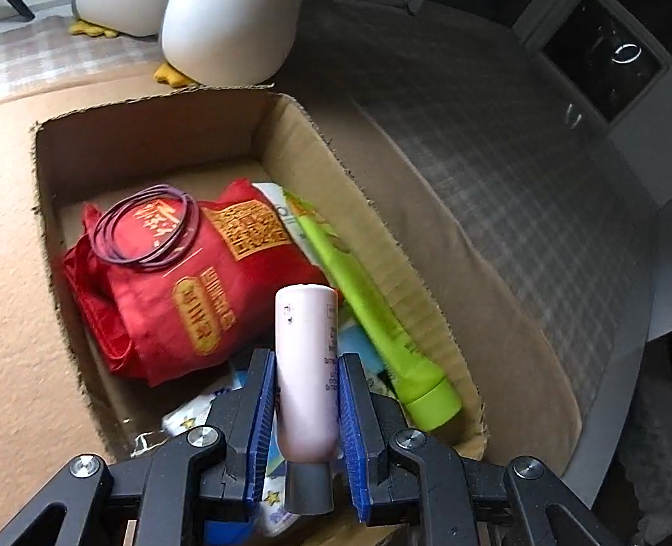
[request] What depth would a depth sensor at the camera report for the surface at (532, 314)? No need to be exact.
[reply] 36 centimetres
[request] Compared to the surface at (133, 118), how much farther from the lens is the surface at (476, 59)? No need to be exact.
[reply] 50 centimetres
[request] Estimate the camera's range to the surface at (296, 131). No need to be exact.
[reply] 25 centimetres
